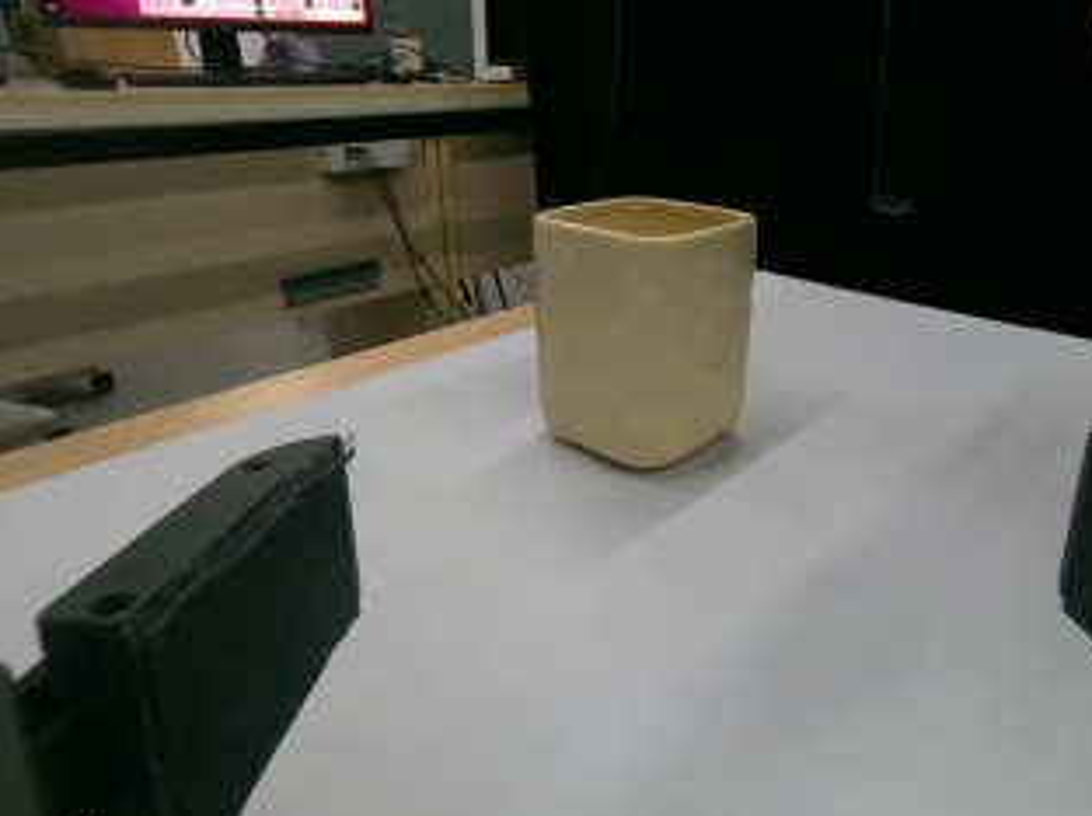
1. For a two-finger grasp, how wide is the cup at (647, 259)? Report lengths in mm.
99
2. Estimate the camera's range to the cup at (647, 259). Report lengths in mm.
305
